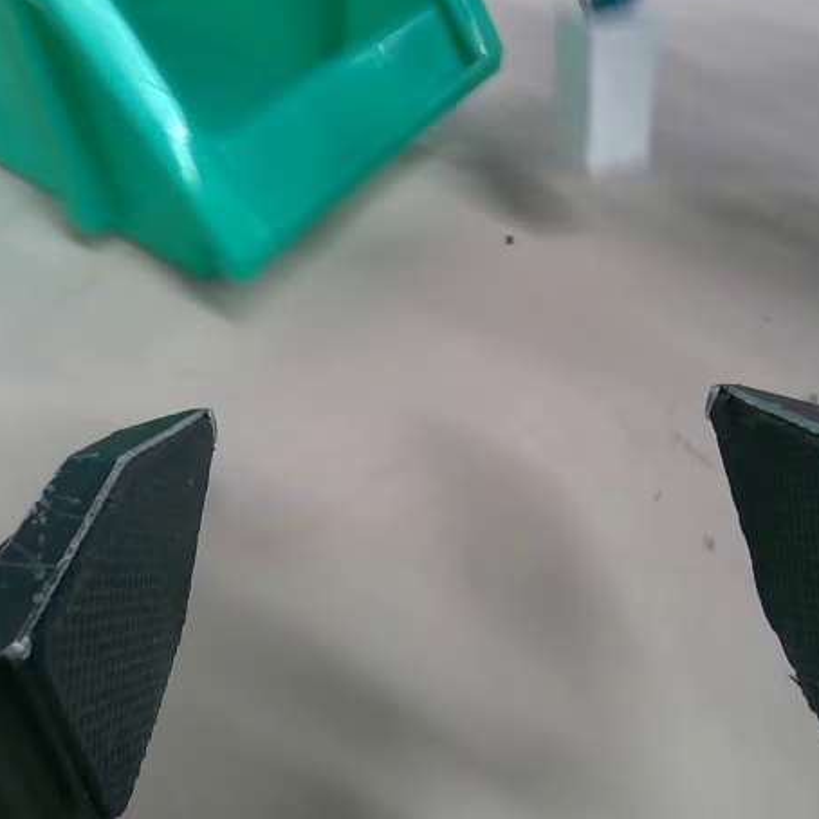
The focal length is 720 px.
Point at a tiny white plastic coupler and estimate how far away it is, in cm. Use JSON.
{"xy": [610, 100], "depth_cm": 18.2}
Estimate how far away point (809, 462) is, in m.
0.077
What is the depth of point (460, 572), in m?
0.134
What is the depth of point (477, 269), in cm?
19.1
